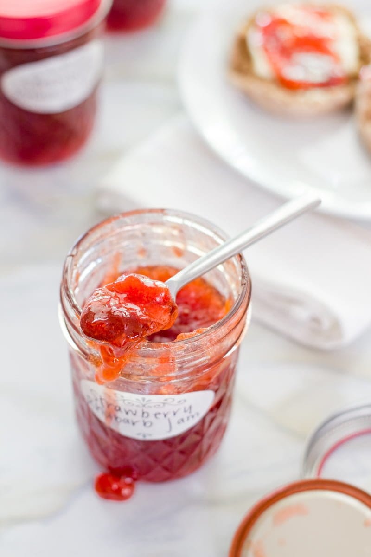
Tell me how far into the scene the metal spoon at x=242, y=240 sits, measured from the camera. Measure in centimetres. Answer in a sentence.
Along the camera's viewing axis, the metal spoon at x=242, y=240 is 41.3 cm out.
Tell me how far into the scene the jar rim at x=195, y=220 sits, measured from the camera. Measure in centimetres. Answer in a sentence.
Along the camera's viewing axis, the jar rim at x=195, y=220 is 43.8 cm out.
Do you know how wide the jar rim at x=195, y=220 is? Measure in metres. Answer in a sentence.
The breadth of the jar rim at x=195, y=220 is about 0.068 m.
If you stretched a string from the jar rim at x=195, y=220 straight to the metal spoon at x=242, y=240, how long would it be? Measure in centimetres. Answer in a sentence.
Going straight from the jar rim at x=195, y=220 to the metal spoon at x=242, y=240 covers 3.2 cm.
